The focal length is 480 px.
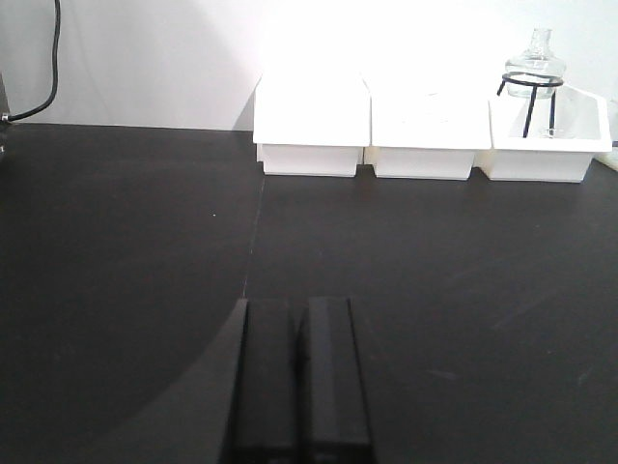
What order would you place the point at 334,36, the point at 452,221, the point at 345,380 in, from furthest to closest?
1. the point at 334,36
2. the point at 452,221
3. the point at 345,380

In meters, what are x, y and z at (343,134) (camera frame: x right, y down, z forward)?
(0.062, -0.100, 0.635)

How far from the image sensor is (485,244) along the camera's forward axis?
51.2 cm

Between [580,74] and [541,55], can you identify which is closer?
[541,55]

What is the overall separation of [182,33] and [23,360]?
1.940 feet

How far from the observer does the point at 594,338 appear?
0.381 metres

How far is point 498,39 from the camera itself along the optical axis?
2.592 ft

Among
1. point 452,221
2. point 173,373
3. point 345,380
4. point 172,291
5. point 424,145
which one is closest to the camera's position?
point 345,380

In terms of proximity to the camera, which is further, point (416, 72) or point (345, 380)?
point (416, 72)

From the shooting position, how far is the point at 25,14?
30.38 inches

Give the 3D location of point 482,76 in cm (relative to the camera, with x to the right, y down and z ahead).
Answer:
(31.8, -22.8, 82.1)

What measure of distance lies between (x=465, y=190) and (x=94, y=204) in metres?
0.472

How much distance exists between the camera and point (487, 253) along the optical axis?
493mm

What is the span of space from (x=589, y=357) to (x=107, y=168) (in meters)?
0.602

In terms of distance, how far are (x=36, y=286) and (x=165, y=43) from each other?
50.2 centimetres

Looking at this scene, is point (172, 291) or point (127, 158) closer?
point (172, 291)

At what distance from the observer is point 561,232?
541 millimetres

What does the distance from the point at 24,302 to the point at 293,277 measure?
22.9 centimetres

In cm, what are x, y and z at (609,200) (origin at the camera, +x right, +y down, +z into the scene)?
(40.7, -1.2, 62.3)

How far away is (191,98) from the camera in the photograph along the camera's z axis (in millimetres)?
835

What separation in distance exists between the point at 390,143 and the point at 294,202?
15.6 cm

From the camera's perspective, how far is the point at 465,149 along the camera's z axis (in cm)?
63.4

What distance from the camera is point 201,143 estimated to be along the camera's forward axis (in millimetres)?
784
